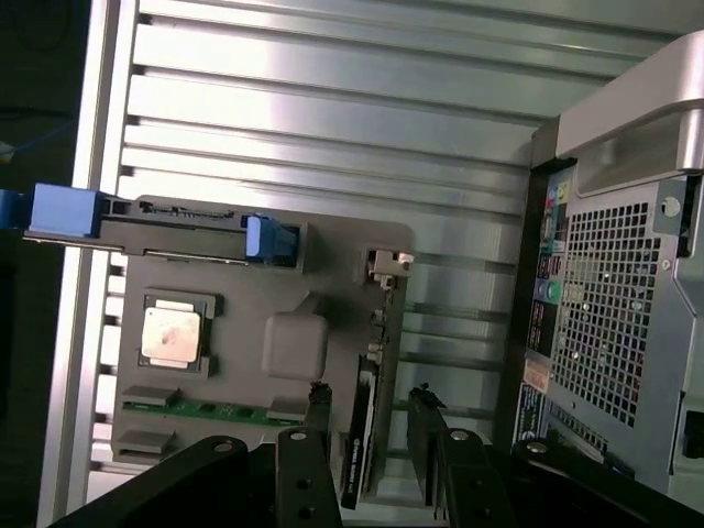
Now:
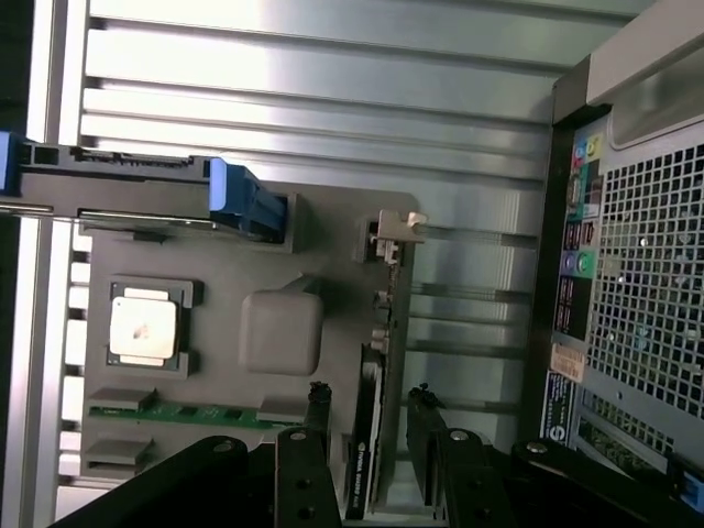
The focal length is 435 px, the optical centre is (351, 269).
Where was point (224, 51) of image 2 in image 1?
[247, 95]
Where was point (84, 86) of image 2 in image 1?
[125, 123]
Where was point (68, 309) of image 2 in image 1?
[104, 316]
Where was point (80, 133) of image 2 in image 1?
[121, 164]
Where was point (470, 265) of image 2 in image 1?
[456, 288]
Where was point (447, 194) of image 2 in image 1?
[438, 225]
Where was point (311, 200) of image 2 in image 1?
[319, 228]
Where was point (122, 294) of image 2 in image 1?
[154, 305]
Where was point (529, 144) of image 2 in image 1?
[511, 184]
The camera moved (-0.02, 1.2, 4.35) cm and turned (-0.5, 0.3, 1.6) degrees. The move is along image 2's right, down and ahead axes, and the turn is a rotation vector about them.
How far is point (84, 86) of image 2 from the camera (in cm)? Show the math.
Match in image 1: (125, 123)
Lens distortion: small
Without the rotation = (125, 123) rotated by (0.5, -0.3, -1.6) degrees = (117, 125)
Parallax in y = 125 − 86 = 39 px
Pixels from centre = 125 − 269 = -144 px
Depth = (focal length × move down − pixels from centre × move ahead) ÷ parallax = (435 × 1.2 − (-144) × 4.35) ÷ 39 = (522 − (-626.4)) ÷ 39 = 1148.4 ÷ 39 = 29.4 cm
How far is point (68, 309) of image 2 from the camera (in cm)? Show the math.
Match in image 1: (104, 316)
Lens distortion: small
Without the rotation = (104, 316) rotated by (0.5, -0.3, -1.6) degrees = (103, 319)
Parallax in x = 103 − 68 = 35 px
Pixels from centre = 103 − 351 = -248 px
Depth = (focal length × move right − pixels from centre × move ahead) ÷ parallax = (435 × (-0.02) − (-248) × 4.35) ÷ 35 = (-8.7 − (-1078.8)) ÷ 35 = 1070.1 ÷ 35 = 30.6 cm
